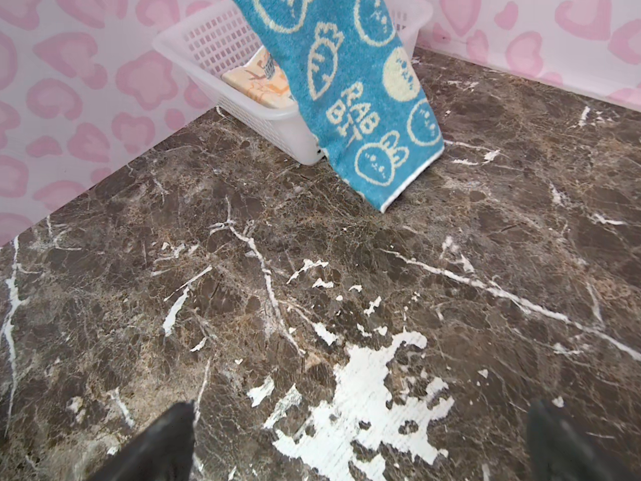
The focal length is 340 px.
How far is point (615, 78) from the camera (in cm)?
43.5
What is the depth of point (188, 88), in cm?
59.2
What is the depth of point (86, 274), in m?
0.393
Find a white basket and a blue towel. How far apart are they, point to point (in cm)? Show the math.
White basket: pixel (212, 42), depth ≈ 55.1 cm
Blue towel: pixel (312, 6), depth ≈ 27.7 cm
Difference across the image ≈ 23.1 cm
Depth difference = 55.1 - 27.7 = 27.4 cm
Total distance = √(difference across the image² + depth difference²) = √(23.1² + 27.4²) = 35.8 cm
